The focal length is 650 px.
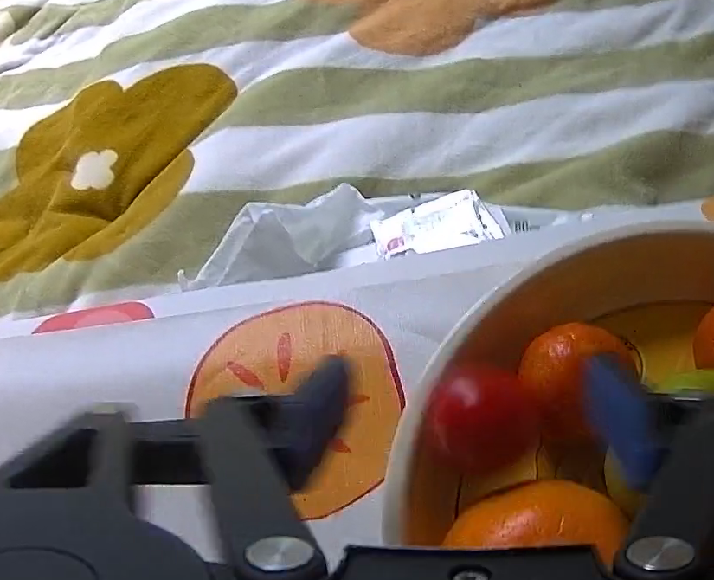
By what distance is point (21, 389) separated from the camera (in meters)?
0.25

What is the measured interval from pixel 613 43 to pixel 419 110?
8.33 inches

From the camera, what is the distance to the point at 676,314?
0.21 meters

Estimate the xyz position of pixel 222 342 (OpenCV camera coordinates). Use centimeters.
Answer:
(-5.3, 2.1, 24.9)

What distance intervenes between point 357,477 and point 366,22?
1.698ft

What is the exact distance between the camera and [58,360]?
256 millimetres

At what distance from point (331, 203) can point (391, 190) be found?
0.09 m

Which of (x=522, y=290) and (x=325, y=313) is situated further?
(x=325, y=313)

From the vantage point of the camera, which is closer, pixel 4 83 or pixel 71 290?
pixel 71 290

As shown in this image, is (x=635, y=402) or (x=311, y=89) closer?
(x=635, y=402)

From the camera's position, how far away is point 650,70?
20.90 inches

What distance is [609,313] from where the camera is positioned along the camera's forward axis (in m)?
0.21

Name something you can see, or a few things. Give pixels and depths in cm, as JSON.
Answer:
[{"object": "red tomato", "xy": [481, 415], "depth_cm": 18.0}, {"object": "cream fruit bowl", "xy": [663, 243], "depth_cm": 20.4}, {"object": "striped floral quilt", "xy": [395, 38], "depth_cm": 59.7}]

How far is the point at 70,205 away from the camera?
0.56 meters

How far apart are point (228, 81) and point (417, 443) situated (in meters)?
0.50

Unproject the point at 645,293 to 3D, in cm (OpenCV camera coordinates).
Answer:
(10.1, 0.3, 21.2)

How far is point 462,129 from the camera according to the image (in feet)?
1.74

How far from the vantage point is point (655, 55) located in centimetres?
54.1
